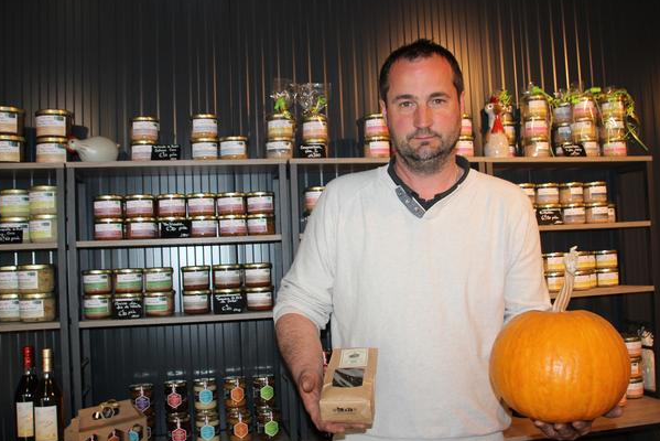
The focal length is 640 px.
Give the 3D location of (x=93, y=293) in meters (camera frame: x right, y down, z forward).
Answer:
(-0.98, 0.30, 2.70)

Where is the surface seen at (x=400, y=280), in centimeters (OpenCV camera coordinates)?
(16, 14, 150)

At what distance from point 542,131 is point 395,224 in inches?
71.2

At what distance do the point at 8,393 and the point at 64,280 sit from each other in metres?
0.68

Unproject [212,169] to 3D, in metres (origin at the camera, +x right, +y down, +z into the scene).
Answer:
(-0.52, -0.23, 2.88)

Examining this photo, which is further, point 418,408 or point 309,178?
point 309,178

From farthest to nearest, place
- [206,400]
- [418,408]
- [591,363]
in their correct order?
[206,400] → [418,408] → [591,363]

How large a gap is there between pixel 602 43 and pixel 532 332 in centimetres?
280

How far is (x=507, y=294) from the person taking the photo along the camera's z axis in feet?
5.11

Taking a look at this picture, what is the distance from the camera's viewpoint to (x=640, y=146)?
3.47m

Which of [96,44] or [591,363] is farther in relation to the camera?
[96,44]

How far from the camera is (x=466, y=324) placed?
148cm

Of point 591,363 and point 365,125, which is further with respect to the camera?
point 365,125

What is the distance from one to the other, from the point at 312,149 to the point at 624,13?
6.69ft

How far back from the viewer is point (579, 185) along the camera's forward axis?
120 inches

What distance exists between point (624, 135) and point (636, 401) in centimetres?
129

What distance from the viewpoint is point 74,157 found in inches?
115

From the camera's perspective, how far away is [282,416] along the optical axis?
9.93ft

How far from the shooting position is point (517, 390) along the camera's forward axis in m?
1.25

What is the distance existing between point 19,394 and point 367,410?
2.05 m

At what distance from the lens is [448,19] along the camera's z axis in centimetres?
336

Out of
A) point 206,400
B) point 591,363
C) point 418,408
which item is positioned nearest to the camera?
point 591,363

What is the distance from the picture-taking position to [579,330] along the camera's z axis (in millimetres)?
1212
